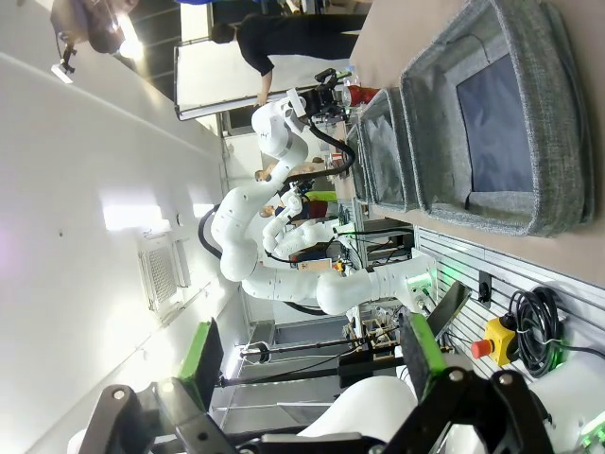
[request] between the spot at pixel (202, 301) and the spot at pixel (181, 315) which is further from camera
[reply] spot at pixel (202, 301)
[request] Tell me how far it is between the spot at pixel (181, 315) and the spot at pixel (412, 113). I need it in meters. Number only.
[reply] 3.42
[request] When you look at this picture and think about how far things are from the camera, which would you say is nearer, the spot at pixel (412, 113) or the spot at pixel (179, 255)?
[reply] spot at pixel (412, 113)
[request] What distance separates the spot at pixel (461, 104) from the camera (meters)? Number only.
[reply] 0.44
